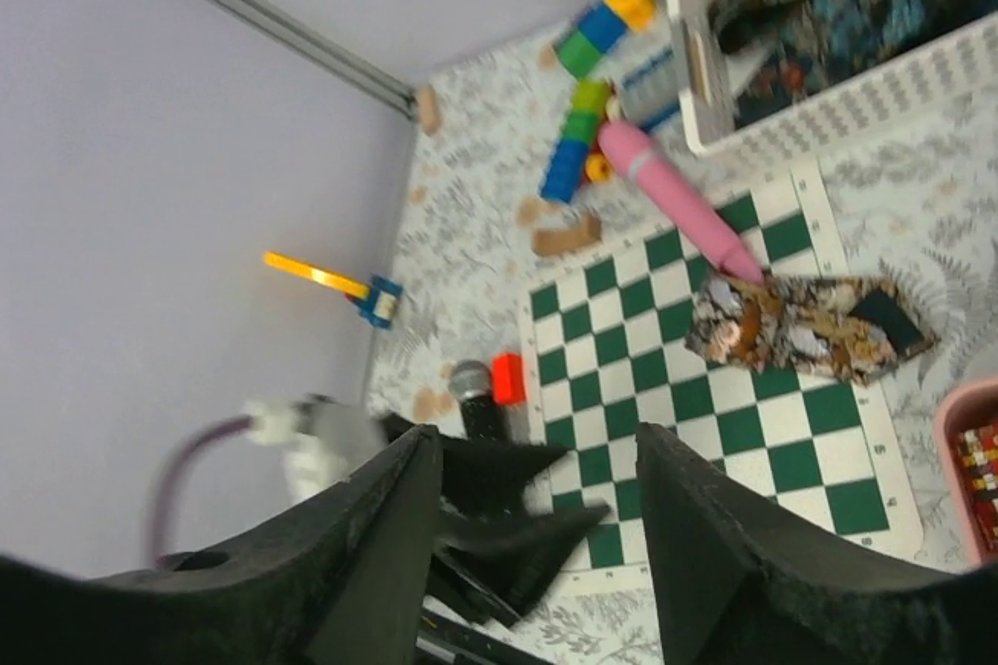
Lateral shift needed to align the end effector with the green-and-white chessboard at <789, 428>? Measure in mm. right: 195 mm
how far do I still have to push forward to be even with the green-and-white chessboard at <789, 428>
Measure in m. 0.206 m
